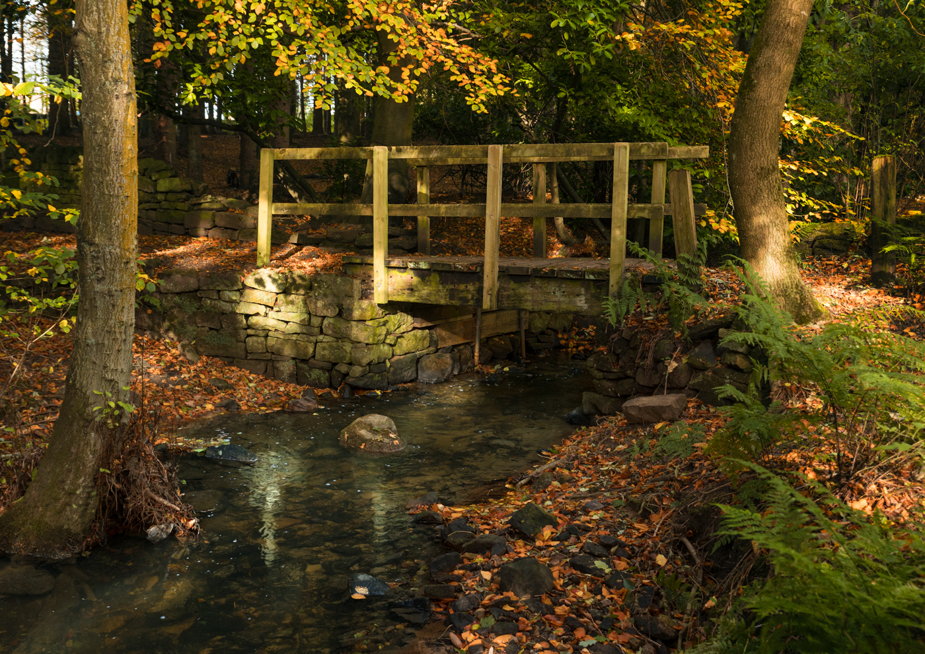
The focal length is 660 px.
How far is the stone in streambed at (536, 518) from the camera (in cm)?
491.0
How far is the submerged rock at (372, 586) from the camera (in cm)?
449.2
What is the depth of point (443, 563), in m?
4.68
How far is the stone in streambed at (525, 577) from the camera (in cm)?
414.5
